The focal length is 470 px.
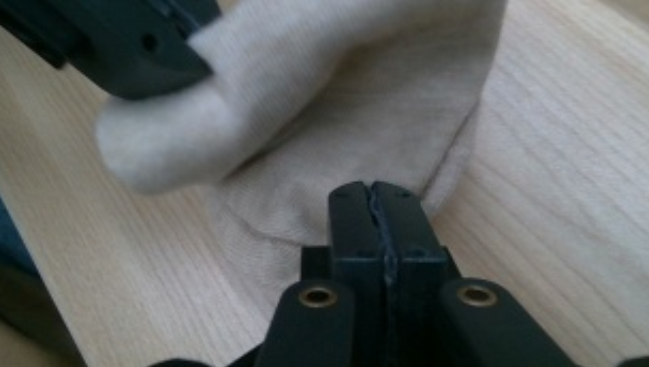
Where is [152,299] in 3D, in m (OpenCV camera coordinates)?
(-0.048, 0.032, 0.129)

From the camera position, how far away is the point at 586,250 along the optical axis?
0.348 ft

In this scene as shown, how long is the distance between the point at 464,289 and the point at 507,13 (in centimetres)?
9.7

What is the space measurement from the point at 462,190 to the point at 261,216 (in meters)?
0.05

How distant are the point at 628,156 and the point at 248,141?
0.09 metres

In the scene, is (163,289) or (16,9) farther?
(163,289)

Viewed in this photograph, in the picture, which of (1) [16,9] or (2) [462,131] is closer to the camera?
(1) [16,9]

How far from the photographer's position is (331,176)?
3.99 inches

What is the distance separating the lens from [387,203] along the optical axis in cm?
8.1

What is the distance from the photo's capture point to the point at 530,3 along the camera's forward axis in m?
0.13

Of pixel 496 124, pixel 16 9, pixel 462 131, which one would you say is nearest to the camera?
pixel 16 9

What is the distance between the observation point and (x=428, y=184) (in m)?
0.10

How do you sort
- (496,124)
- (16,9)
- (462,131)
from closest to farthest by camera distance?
(16,9) < (462,131) < (496,124)

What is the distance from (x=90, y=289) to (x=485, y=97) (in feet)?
0.41

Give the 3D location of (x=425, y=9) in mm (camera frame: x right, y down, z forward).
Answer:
(17, -30, 79)

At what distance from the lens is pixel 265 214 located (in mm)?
106

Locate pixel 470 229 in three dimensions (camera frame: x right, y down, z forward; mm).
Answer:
(36, 11, 114)

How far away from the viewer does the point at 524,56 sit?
124mm

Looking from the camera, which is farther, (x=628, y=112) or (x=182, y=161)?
(x=628, y=112)

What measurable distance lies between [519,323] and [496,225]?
0.06 m

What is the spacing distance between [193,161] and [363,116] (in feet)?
0.12

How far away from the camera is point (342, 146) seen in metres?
0.10

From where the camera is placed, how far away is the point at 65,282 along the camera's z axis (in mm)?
138
